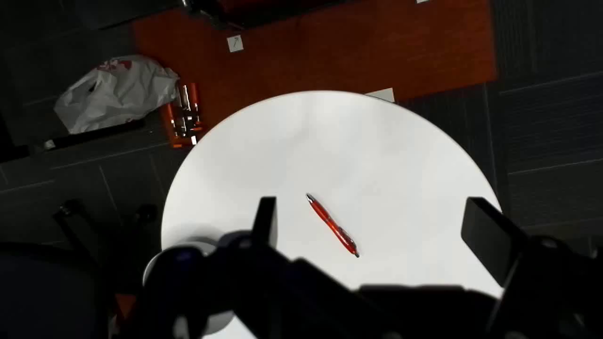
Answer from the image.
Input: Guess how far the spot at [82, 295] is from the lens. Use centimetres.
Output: 112.2 centimetres.
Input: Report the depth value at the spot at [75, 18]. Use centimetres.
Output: 136.5 centimetres.
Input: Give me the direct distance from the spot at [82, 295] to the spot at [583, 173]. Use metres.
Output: 1.758 metres.
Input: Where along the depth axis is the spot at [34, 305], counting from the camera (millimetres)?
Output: 1149 millimetres.
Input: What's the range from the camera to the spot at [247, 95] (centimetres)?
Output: 131.4 centimetres.
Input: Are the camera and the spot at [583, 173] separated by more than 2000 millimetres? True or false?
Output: False.
